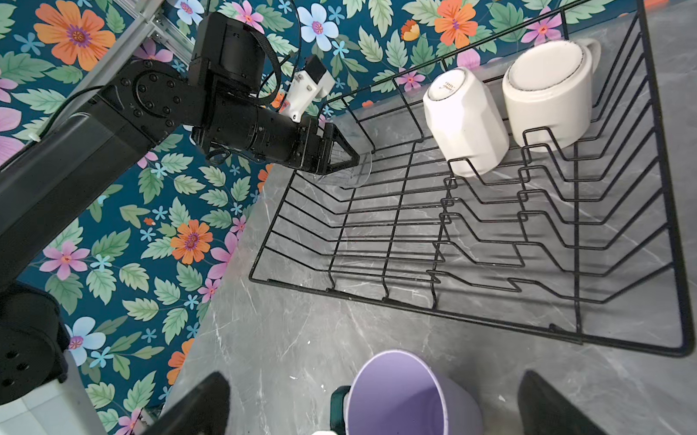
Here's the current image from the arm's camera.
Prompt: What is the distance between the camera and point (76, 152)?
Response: About 0.268 m.

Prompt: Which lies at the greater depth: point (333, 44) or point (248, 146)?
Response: Point (333, 44).

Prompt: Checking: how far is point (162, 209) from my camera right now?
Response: About 0.718 m.

